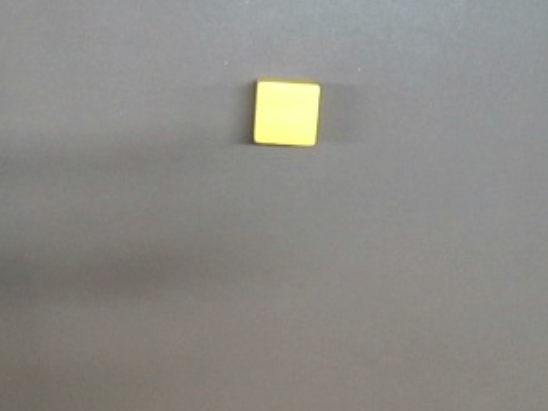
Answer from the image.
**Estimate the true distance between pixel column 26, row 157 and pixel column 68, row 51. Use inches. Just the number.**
4.0

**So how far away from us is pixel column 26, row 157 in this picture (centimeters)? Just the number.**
59.0

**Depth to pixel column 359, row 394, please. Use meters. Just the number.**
0.654

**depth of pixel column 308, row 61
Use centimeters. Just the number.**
58.1

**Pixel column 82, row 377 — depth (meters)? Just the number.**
0.639

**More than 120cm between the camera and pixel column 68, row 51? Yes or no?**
no

